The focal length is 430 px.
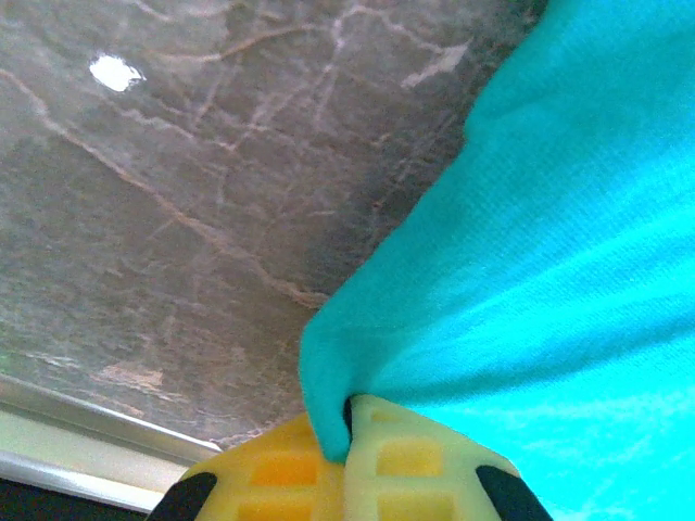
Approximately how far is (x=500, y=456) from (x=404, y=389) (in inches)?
0.90

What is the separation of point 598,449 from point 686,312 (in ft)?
0.15

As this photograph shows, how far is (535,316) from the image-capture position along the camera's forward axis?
7.5cm

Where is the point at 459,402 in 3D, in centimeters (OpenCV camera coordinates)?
(2.4, 2.9, 8.8)

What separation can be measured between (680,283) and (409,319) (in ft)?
0.16

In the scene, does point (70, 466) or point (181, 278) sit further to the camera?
point (70, 466)

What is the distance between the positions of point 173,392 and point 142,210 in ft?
0.14

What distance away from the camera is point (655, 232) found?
0.219ft

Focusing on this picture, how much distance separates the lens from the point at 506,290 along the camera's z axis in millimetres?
70

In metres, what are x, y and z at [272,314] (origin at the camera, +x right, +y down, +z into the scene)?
(-0.013, 0.009, 0.077)

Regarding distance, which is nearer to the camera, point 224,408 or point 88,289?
point 88,289

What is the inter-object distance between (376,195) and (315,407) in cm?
3.7

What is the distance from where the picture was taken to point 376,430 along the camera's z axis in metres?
0.07

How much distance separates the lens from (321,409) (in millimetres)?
72

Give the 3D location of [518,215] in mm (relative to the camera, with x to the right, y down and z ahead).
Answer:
(26, -7, 62)

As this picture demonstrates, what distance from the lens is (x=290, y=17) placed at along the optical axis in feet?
0.16

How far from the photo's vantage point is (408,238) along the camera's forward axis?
0.07 metres

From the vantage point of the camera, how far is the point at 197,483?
2.44 inches

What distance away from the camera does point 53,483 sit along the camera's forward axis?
10.4cm

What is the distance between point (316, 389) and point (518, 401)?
1.74 inches
